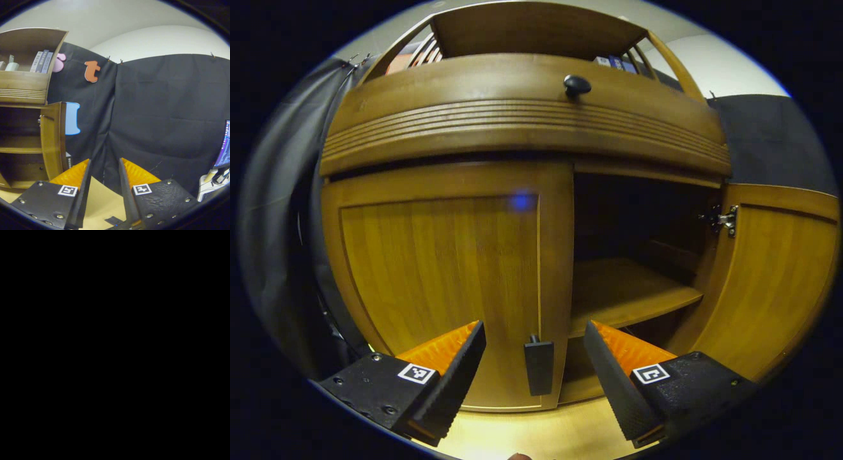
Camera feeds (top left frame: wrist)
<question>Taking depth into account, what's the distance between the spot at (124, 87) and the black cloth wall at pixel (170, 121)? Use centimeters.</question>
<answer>Straight line: 60.8 centimeters.</answer>
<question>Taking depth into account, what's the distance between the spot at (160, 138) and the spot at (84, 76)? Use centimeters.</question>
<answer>Straight line: 93.5 centimeters.</answer>
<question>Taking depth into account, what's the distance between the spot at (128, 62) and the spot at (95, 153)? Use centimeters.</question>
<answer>Straight line: 124.8 centimeters.</answer>
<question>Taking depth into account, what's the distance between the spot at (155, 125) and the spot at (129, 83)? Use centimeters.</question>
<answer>Straight line: 55.3 centimeters.</answer>
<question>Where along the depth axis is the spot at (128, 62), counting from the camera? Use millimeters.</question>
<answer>That's 1070 millimeters.</answer>
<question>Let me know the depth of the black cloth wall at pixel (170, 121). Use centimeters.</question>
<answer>The camera is 71.6 centimeters from the black cloth wall at pixel (170, 121).</answer>
